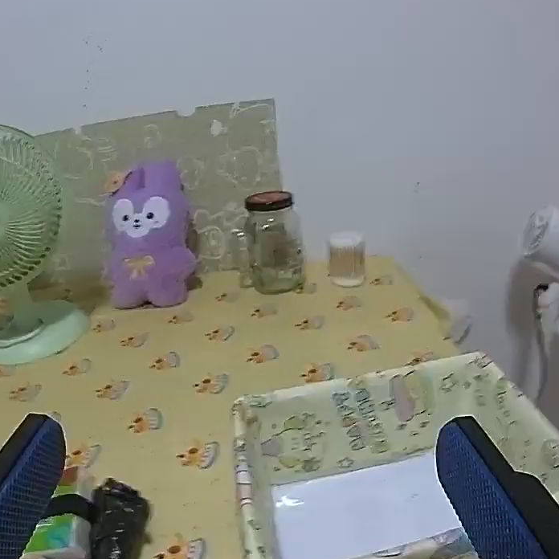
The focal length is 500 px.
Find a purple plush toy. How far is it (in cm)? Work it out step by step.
Pixel: (148, 267)
Edge pixels: (147, 162), (153, 304)
Apparent size = √((153 - 147)² + (304 - 162)²) = 142 px
Physical size ≈ 22.6 cm
Depth = focal length · physical size / apparent size = 500 · 22.6 / 142 = 79.6 cm
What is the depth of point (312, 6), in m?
0.694
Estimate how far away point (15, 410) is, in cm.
52.1
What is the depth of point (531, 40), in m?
0.709
